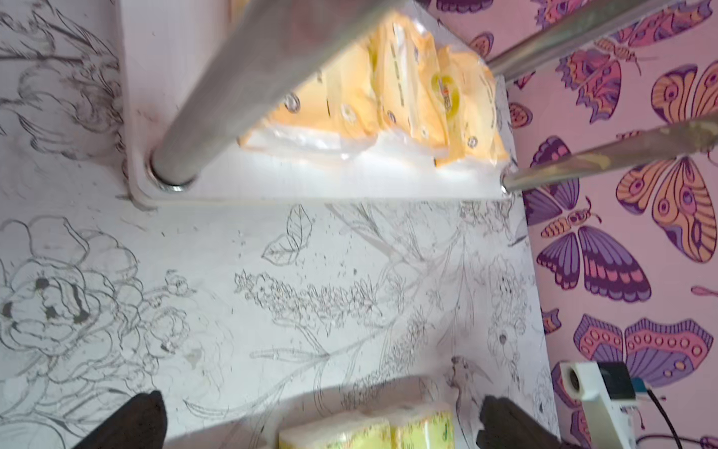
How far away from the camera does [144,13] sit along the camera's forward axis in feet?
0.627

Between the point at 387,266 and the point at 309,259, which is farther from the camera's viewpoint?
the point at 387,266

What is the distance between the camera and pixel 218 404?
0.796 ft

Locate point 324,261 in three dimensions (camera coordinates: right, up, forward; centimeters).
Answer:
(-3.7, -3.5, 33.6)

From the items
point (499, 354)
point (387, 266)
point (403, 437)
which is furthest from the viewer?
point (499, 354)

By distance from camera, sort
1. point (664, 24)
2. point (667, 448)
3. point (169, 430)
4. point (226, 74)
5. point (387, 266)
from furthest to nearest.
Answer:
1. point (664, 24)
2. point (667, 448)
3. point (387, 266)
4. point (169, 430)
5. point (226, 74)

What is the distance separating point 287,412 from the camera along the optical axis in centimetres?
28.0

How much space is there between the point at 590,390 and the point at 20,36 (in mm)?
515

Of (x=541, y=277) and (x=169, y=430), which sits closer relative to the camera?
(x=169, y=430)

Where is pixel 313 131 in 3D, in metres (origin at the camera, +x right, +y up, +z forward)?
(-0.030, 0.055, 0.211)

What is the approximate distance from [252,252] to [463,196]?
260 mm

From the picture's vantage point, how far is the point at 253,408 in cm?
26.1

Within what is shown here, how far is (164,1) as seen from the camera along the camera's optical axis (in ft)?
0.660

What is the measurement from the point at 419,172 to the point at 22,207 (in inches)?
12.64

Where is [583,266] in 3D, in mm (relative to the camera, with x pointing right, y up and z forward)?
(417, -73, 684)

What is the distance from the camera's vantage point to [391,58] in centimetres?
29.7

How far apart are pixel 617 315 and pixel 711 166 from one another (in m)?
0.257

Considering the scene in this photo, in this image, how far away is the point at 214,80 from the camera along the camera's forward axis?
0.401 feet

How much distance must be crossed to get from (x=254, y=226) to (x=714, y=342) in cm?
69.3

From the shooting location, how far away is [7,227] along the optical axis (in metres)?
0.177

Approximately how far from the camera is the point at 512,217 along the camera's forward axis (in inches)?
26.37

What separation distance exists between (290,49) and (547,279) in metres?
0.758

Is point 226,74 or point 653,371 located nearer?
point 226,74
